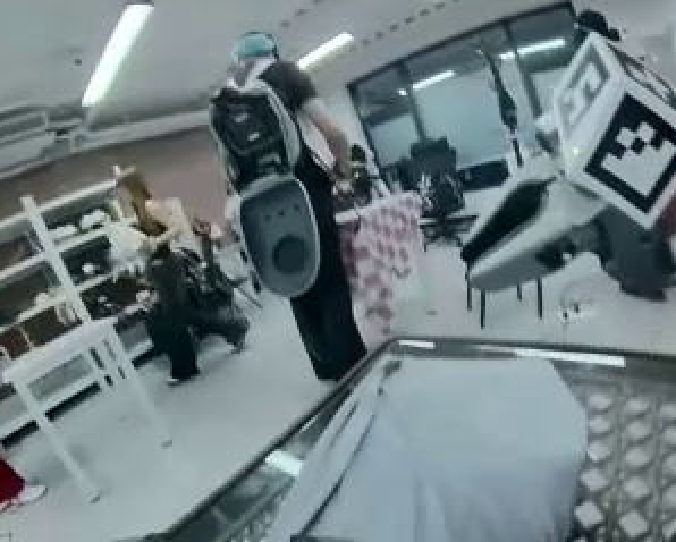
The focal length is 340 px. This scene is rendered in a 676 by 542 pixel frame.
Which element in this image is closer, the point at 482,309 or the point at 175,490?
the point at 175,490

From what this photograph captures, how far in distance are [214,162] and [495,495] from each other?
5.308 metres

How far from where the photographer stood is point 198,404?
6.486ft

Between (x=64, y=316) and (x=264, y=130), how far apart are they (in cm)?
160.3

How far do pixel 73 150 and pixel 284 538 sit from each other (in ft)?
14.483

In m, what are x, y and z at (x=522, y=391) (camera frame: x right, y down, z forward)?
(0.239, 0.135, 0.415)

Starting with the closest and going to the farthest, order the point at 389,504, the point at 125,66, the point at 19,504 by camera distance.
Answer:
the point at 389,504, the point at 19,504, the point at 125,66

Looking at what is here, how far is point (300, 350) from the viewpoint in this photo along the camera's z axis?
2.487m

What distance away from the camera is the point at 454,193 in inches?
165.01

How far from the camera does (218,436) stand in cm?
157.5

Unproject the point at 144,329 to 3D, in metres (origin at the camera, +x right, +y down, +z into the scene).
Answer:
(-2.130, 0.583, 3.347)

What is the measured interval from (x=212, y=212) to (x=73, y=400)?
3.138 meters

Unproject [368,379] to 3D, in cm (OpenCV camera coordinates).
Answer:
(5.2, 16.3, 51.8)

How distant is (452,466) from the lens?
318 millimetres

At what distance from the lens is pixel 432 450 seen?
13.64 inches

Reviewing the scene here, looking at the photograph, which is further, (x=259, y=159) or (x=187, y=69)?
(x=187, y=69)

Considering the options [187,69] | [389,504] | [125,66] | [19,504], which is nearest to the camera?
[389,504]

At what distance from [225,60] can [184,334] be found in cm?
336.2

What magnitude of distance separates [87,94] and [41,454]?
3044 millimetres

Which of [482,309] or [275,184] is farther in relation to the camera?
[482,309]

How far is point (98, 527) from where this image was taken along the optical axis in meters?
0.951

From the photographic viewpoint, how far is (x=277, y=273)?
1457mm

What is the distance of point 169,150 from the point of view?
14.163 ft
